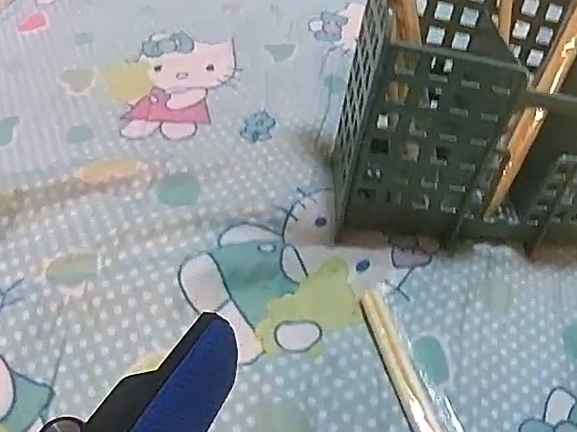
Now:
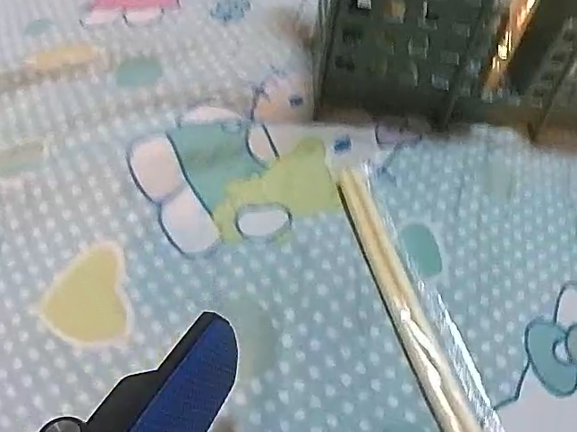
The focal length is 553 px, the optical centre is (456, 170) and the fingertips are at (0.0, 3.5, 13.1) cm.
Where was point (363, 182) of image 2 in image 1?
[382, 299]
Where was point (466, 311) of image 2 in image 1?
[469, 412]
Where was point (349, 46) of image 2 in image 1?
[369, 178]
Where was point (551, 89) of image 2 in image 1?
[546, 211]
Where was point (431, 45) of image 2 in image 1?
[441, 179]
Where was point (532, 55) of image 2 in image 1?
[530, 182]
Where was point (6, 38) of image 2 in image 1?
[50, 142]
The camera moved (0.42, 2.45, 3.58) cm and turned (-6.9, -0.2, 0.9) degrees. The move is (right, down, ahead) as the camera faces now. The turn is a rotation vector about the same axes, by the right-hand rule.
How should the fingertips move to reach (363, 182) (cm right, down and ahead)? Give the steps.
Match in image 1: (382, 299)
Lens distortion: too large to triangulate
Depth ≈ 21.2 cm
Right of the camera = (x - centre x) * depth / focal length = (363 - 456) * 21.2 / 553 = -3.6 cm
Down from the camera = (y - centre y) * depth / focal length = (182 - 170) * 21.2 / 553 = 0.5 cm
Offset = (right, down, depth) - fingertips = (-3.6, 0.5, 21.2) - (0.0, 3.5, 13.1) = (-3.6, -3.0, 8.1) cm
Would closing now pinch that exact spot? no
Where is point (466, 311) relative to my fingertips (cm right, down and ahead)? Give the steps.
Match in image 1: (469, 412)
Lens distortion: too large to triangulate
Depth ≈ 18.7 cm
Right of the camera = (x - centre x) * depth / focal length = (466 - 456) * 18.7 / 553 = 0.3 cm
Down from the camera = (y - centre y) * depth / focal length = (311 - 170) * 18.7 / 553 = 4.8 cm
Offset = (right, down, depth) - fingertips = (0.3, 4.8, 18.7) - (0.0, 3.5, 13.1) = (0.3, 1.3, 5.6) cm
Would closing now pinch that exact spot? no
